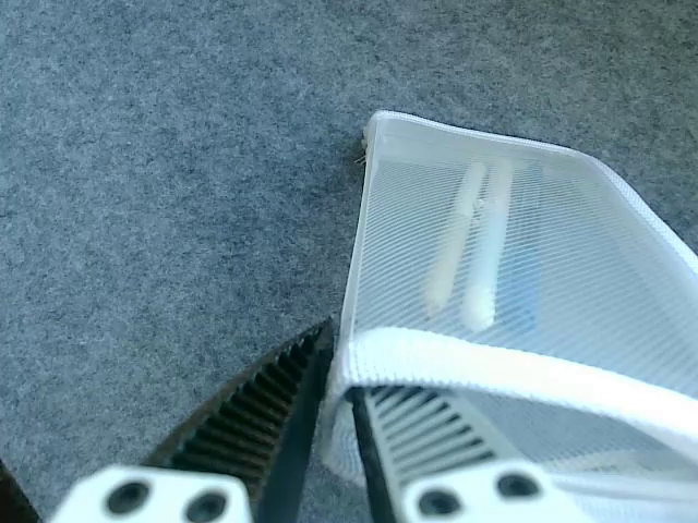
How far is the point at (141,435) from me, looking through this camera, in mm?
246 mm.
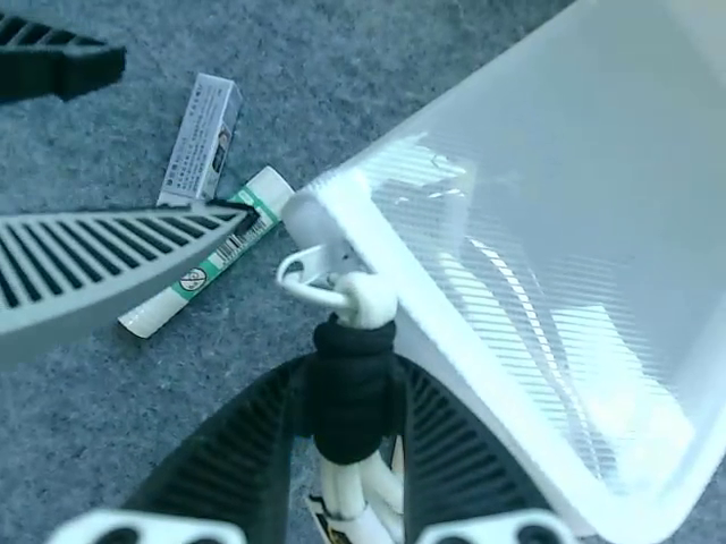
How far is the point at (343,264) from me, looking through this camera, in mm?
131 mm.
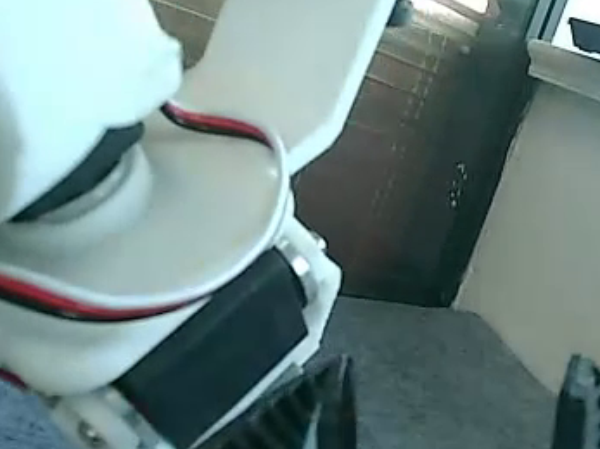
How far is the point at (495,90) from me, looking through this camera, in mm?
743 mm.
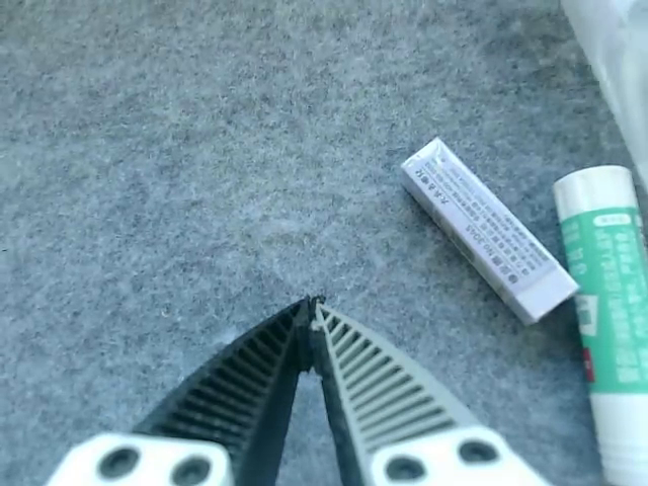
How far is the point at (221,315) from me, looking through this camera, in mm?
157 mm.
